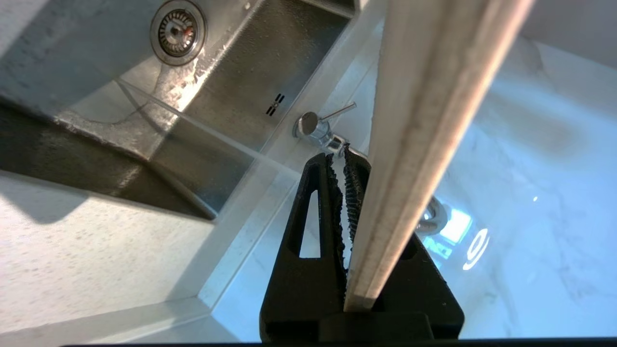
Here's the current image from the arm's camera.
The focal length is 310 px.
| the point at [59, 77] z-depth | 26 centimetres |
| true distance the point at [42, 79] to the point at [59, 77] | 1 centimetre |
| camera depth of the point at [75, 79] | 27 centimetres |
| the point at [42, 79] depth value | 25 centimetres |
